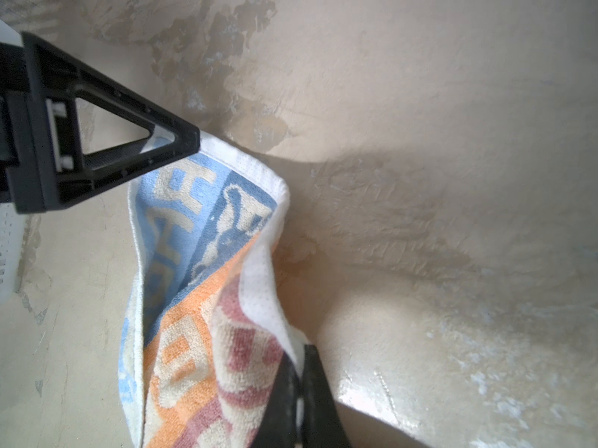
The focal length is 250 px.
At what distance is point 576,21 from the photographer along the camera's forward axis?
11.3cm

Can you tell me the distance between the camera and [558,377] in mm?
112

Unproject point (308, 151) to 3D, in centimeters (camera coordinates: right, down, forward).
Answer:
(0.7, -4.4, 16.4)

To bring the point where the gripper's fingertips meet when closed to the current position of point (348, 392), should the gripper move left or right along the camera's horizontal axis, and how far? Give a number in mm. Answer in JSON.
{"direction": "right", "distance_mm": 30}

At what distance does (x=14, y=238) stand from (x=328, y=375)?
38.1 cm

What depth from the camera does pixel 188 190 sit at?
0.638ft

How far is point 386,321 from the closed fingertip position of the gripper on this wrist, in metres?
0.068

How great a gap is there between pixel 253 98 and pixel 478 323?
0.188 meters

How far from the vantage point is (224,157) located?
183 mm

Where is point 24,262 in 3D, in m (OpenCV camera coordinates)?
(-0.332, 0.043, 0.307)

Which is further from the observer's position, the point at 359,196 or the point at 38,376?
the point at 38,376

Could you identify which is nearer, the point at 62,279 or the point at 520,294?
the point at 520,294

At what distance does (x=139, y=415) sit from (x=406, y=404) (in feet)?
0.570

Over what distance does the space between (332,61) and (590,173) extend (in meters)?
0.140

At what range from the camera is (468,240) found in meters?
0.127

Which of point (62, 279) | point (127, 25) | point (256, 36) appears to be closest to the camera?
point (256, 36)

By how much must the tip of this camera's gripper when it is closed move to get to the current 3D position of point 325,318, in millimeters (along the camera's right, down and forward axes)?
(17, 5, 60)

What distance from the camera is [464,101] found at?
13.0 centimetres

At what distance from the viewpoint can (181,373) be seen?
0.508 feet

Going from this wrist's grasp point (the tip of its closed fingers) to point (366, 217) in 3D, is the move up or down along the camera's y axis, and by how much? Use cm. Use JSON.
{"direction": "up", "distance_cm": 5.3}

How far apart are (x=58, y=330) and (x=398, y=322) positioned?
34.4 centimetres

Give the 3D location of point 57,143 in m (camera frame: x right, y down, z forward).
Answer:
(-0.107, -0.033, 0.112)

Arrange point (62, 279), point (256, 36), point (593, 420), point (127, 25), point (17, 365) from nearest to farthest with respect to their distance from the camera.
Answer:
point (593, 420) → point (256, 36) → point (127, 25) → point (62, 279) → point (17, 365)

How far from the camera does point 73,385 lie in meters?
0.259

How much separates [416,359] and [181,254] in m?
0.169

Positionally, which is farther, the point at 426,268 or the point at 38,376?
the point at 38,376

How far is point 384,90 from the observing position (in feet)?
0.478
